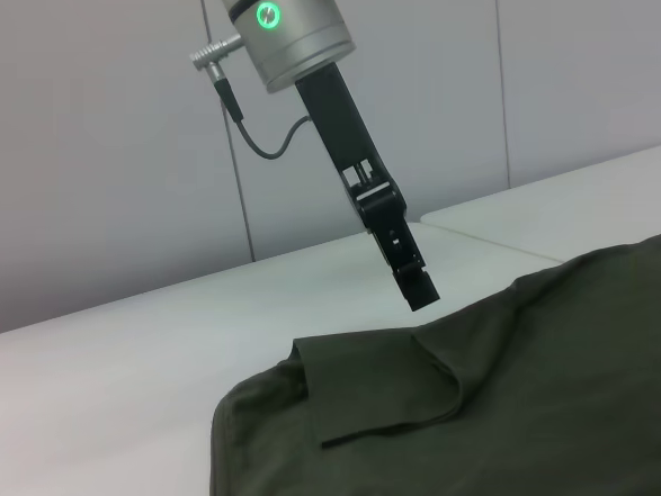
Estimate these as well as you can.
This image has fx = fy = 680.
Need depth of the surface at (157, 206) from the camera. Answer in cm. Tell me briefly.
79.6 cm from the camera.
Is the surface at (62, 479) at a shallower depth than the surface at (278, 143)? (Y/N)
Y
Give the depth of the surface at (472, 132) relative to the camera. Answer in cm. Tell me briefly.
94.8 cm.
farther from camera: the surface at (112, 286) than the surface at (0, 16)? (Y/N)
Y
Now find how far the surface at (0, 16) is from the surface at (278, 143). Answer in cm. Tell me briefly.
Just about 32.3 cm.
